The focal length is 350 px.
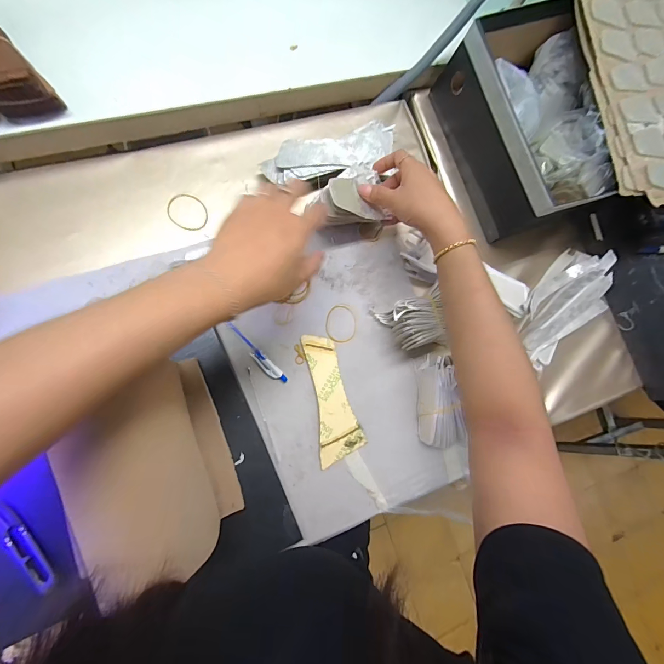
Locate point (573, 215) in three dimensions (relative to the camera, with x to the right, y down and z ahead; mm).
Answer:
(352, -171, 531)

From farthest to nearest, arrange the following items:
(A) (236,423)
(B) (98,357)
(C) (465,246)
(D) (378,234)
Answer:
(D) (378,234) → (A) (236,423) → (C) (465,246) → (B) (98,357)

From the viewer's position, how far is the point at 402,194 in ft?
1.274

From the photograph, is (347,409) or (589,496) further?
(589,496)

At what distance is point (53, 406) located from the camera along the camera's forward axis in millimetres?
175

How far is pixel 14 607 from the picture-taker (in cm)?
31.4

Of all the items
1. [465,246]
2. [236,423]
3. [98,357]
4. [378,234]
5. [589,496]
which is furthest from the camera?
[589,496]

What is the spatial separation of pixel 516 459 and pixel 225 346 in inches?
12.43

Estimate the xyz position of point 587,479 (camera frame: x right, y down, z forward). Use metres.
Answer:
(0.928, 0.537, 1.312)

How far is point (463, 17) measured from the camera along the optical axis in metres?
0.452

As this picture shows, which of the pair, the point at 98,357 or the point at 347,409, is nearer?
the point at 98,357

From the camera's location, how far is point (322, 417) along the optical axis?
0.430 m

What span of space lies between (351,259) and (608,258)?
0.382 meters

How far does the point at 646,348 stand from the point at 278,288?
572 millimetres

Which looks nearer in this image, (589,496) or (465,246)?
(465,246)

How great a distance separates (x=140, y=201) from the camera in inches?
16.94

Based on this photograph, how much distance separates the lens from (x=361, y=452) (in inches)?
17.27

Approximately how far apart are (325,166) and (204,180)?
0.158 m

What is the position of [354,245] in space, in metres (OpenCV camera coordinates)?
(0.029, -0.117, 0.478)

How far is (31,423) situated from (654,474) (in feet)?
6.049

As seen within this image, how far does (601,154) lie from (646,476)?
1458mm

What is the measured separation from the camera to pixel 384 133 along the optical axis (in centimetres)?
47.5

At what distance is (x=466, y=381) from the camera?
1.149 ft
